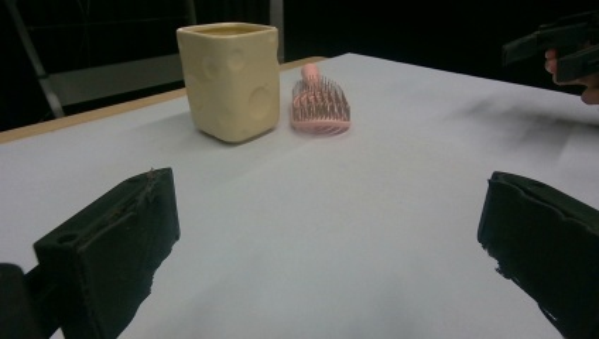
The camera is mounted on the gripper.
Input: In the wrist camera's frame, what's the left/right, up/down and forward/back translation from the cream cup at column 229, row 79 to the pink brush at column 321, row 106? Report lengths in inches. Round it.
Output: right 4 / down 0 / forward 3
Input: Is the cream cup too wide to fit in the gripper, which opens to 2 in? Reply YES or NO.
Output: YES
